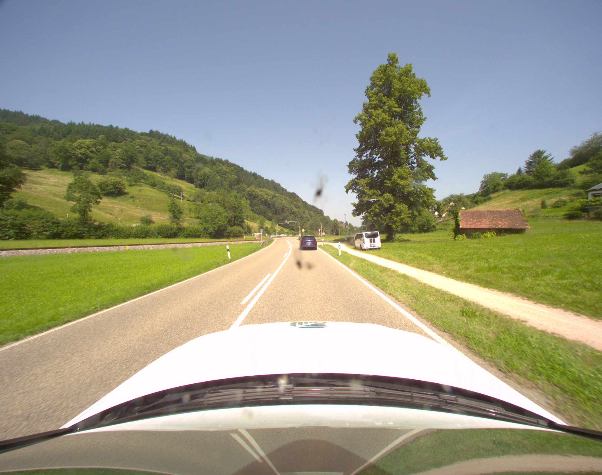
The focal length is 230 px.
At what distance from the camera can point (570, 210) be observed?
5631cm

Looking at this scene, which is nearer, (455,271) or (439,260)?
(455,271)

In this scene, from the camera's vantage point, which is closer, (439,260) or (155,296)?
(155,296)

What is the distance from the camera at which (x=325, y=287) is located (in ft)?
22.3

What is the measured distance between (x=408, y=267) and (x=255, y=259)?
32.0 feet

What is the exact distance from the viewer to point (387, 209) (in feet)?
114

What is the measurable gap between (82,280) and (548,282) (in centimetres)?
1793

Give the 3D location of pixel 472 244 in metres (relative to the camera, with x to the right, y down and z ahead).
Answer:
(14.46, 0.74, 19.51)

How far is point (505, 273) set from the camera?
7892mm

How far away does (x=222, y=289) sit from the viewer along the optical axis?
6.79 m

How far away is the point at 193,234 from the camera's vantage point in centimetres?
7171

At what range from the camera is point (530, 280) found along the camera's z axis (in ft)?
22.4

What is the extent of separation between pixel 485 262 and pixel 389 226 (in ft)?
92.0

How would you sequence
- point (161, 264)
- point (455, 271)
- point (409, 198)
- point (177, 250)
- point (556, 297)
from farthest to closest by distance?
point (409, 198) → point (177, 250) → point (161, 264) → point (455, 271) → point (556, 297)

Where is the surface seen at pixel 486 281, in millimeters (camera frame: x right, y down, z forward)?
(5811, 1425, 7230)

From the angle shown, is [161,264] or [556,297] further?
[161,264]

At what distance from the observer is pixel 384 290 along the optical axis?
20.7 ft

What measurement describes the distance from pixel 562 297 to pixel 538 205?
296ft

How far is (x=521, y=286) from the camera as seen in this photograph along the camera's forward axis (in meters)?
6.27

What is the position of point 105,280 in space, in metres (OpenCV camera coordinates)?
(-9.31, 2.05, 10.49)

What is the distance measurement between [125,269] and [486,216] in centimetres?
3693

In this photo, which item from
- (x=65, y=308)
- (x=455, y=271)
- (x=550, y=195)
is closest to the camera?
(x=65, y=308)

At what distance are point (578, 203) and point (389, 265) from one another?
69010mm
